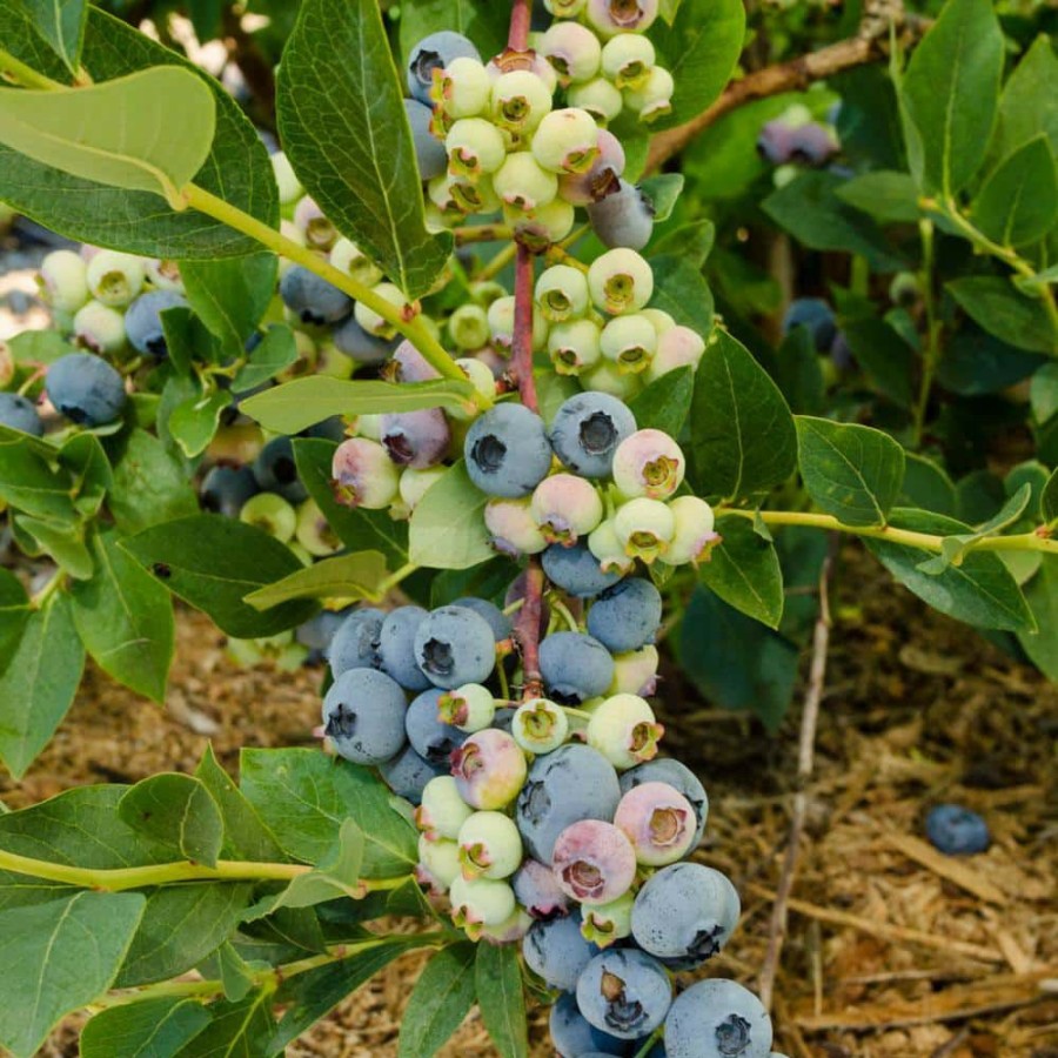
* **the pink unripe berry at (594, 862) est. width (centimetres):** 1.1
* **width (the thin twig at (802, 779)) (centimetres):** 0.2
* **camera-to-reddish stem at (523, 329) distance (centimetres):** 30.2
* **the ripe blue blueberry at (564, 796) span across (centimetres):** 1.6
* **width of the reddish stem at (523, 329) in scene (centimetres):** 0.3
